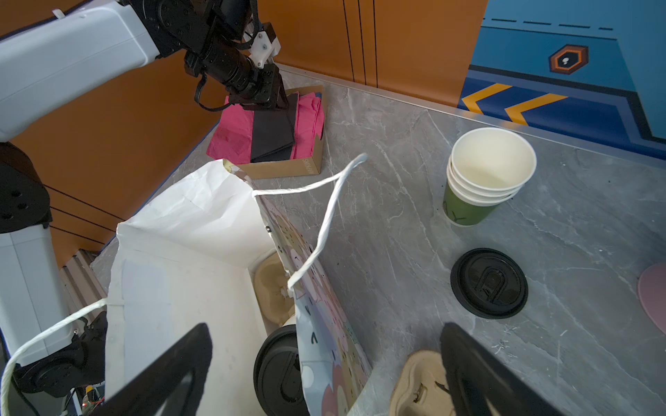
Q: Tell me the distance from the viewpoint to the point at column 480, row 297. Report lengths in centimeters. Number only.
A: 31.2
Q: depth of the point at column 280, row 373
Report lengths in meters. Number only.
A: 0.228
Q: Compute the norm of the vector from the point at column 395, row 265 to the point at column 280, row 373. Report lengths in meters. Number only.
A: 0.239
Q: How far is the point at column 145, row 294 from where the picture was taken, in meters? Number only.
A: 0.207
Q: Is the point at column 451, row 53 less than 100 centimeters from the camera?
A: Yes.
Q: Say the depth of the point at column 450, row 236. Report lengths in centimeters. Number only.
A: 39.3
